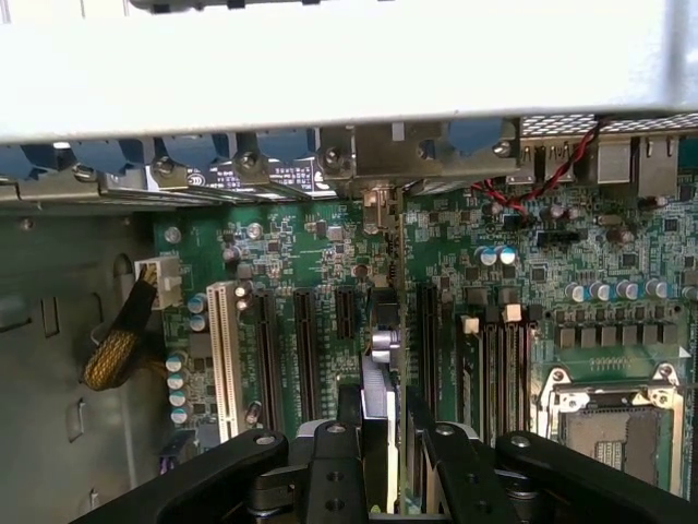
### What's the distance to the motherboard at pixel (458, 263) from the camera position in centimeters? Format: JSON
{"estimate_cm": 21.5}

### In terms of depth, which comes first from the camera: point (81, 243) or point (661, 112)? Format: JSON
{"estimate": "point (661, 112)"}

### From where this photo was taken, how far away is point (248, 163) in centimeters? Format: JSON
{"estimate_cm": 10.4}

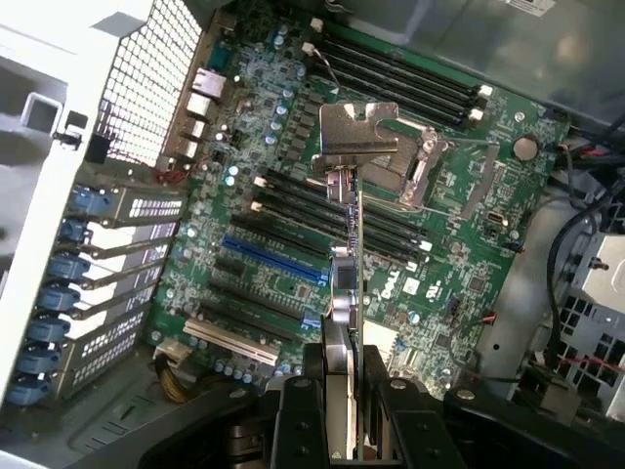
### What's the distance to the thin green-and-black gpu card at pixel (354, 147) from the camera position in centimeters? Format: JSON
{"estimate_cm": 12.9}

### In terms of depth, which comes first from the camera: the green motherboard at pixel (458, 283) or point (531, 385)? Format: JSON
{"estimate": "point (531, 385)"}

### From where this photo was taken, how far away is point (617, 203) in centimeters? Format: JSON
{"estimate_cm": 31.9}

